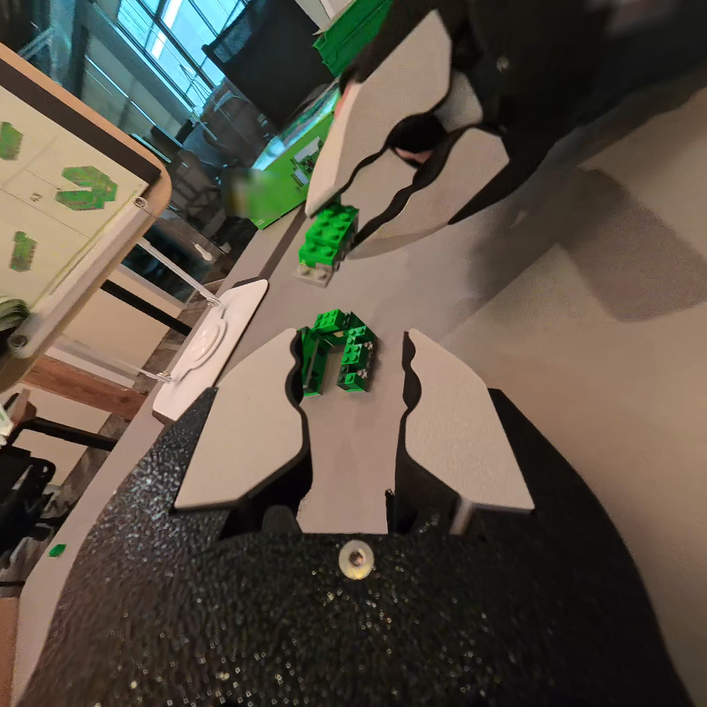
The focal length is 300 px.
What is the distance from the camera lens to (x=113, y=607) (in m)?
0.047

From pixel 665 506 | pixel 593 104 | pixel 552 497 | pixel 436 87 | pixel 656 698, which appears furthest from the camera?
pixel 593 104

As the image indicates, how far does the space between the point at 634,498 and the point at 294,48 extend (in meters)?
1.671

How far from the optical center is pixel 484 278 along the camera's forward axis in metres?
0.202

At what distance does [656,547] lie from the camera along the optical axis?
3.92 inches

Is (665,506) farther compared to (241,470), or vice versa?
(665,506)

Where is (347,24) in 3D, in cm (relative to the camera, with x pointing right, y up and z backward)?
(-1.0, 54.4, -49.0)

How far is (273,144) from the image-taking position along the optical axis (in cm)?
58.2

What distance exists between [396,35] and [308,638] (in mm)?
187

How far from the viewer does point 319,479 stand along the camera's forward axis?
0.199m

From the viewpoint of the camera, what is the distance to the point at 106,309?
9.929 feet

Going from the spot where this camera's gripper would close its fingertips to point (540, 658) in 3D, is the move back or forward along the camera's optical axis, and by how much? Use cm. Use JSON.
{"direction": "back", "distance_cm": 10.4}

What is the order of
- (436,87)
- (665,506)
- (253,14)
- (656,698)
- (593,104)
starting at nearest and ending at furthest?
(656,698)
(665,506)
(436,87)
(593,104)
(253,14)

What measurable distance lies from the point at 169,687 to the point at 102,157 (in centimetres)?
48.6

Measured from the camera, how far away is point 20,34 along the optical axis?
351.6 cm

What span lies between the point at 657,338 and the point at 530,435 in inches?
4.04

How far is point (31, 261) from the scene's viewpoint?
0.299 meters

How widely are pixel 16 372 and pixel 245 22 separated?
58.28 inches

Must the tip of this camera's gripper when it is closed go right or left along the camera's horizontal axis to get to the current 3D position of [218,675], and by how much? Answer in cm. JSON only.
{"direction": "left", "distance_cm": 1.8}

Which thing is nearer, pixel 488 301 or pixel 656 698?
pixel 656 698

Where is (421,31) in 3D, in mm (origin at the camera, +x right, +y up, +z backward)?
(28, 131, -121)

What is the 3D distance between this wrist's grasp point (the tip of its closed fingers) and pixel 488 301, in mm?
100

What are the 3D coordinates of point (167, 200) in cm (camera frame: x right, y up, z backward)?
(-23.7, 19.4, -37.8)

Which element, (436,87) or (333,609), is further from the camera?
(436,87)

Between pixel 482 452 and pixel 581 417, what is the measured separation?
89 millimetres

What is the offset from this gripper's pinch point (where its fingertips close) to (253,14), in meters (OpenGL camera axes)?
(-0.371, 1.254, -0.961)

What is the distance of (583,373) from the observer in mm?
138
